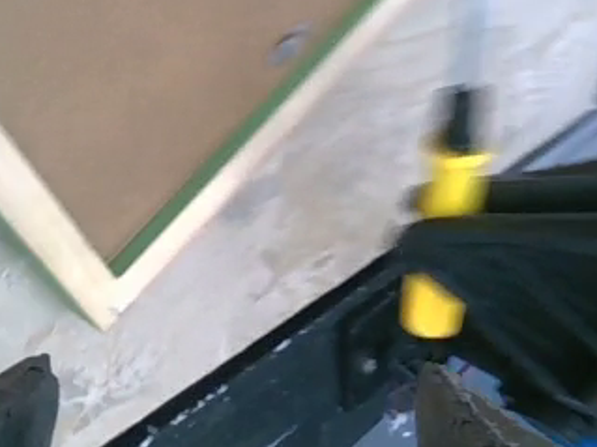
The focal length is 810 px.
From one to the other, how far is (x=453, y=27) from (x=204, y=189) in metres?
0.192

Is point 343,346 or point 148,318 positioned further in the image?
point 343,346

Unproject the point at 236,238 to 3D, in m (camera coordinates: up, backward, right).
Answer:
(-0.007, -0.340, -0.026)

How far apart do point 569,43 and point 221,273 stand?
0.325m

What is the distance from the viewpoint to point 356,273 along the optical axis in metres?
0.452

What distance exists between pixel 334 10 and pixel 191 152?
8.4 cm

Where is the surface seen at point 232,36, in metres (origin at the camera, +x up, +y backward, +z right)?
(0.064, -0.278, -0.023)

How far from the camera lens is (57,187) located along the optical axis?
24.4cm

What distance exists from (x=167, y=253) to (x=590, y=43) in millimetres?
412

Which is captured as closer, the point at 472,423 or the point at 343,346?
the point at 472,423

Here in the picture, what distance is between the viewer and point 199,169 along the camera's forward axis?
0.289 metres

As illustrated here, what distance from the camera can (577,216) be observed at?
236mm

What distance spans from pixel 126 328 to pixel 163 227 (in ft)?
0.174

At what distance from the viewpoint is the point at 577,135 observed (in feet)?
2.060

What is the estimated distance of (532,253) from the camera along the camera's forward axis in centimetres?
23.8

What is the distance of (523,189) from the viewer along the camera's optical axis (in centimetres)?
25.7

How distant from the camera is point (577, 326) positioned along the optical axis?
0.793ft

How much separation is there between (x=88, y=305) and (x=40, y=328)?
1.05 inches

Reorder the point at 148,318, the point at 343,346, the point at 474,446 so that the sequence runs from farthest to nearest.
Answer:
the point at 343,346 → the point at 148,318 → the point at 474,446

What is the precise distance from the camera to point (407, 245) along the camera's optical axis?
10.02 inches

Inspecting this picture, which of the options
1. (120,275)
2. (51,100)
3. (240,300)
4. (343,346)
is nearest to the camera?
(51,100)

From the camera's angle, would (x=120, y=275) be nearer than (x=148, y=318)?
Yes

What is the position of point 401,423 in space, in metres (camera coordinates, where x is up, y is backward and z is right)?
(-0.141, -0.562, 0.072)
